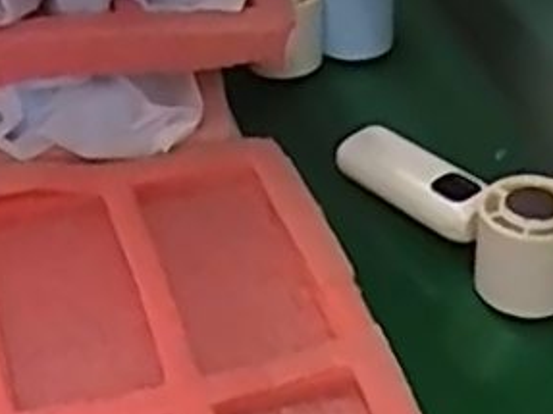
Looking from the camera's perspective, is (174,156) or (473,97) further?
(473,97)

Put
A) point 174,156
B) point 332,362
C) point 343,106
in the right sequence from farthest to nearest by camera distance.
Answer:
point 343,106
point 174,156
point 332,362

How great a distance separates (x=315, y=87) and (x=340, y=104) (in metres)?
0.029

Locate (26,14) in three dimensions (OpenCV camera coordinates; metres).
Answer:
(-0.141, -0.109, 0.602)

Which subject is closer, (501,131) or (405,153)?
(405,153)

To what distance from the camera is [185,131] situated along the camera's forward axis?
646mm

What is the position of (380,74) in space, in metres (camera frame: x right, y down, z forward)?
(0.071, -0.092, 0.758)

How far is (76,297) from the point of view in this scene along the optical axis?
60.0 cm

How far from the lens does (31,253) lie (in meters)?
0.602

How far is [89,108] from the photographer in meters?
0.621

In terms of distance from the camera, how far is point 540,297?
591 millimetres

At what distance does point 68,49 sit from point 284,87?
0.649 ft

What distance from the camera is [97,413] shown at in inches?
20.15

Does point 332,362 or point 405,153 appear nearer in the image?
point 332,362

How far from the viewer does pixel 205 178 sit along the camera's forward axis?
0.634 metres

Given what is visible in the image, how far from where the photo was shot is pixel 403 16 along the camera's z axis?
765mm

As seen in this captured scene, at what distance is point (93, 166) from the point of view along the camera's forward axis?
0.622 meters

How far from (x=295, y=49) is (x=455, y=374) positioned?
0.241 metres

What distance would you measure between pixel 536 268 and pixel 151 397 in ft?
0.694

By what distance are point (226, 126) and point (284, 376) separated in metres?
0.186

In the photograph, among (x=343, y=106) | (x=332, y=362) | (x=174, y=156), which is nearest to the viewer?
(x=332, y=362)

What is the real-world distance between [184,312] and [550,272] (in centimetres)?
19.0

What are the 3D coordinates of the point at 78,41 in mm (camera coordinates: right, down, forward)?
(-108, -91, 587)
